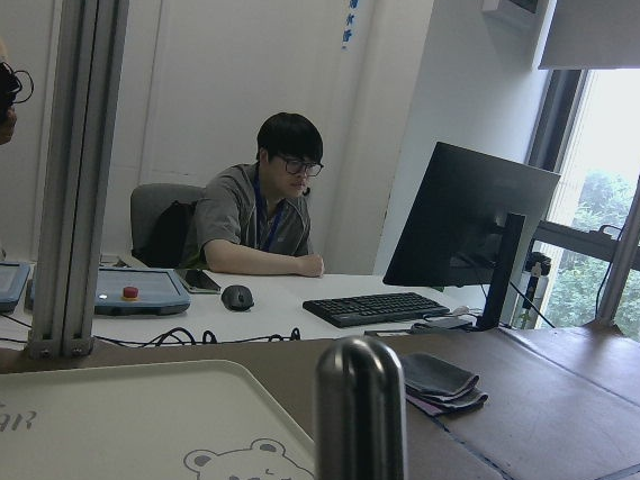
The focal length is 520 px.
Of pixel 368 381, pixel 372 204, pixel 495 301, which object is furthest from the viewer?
pixel 372 204

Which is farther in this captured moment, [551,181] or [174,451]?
[551,181]

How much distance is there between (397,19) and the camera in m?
2.431

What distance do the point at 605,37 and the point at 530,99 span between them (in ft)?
1.477

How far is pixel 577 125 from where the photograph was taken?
2852mm

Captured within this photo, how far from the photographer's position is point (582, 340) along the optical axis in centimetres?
111.5

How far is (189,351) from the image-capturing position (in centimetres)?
68.9

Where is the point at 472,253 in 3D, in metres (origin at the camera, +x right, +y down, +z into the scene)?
(0.361, 0.032, 1.234)

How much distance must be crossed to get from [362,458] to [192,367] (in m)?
0.555

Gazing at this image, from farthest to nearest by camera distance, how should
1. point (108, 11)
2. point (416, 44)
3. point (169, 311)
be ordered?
point (416, 44)
point (169, 311)
point (108, 11)

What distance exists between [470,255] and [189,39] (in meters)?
1.851

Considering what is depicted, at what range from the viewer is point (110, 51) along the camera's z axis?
549mm

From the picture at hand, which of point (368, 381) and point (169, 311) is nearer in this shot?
point (368, 381)

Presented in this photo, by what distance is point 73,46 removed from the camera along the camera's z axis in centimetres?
53.3

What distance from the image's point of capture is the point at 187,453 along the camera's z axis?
1.563 ft

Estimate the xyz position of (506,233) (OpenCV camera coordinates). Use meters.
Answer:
(0.421, -0.015, 1.177)

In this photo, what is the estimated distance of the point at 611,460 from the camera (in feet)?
2.027

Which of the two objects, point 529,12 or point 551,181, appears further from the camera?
point 529,12

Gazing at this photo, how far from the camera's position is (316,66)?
112.02 inches

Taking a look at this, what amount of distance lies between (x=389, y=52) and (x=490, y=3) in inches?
19.72

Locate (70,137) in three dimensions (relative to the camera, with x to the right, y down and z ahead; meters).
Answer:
(-0.261, -0.107, 0.551)

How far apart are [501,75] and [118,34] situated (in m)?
2.424

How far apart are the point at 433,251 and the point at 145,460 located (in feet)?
2.678
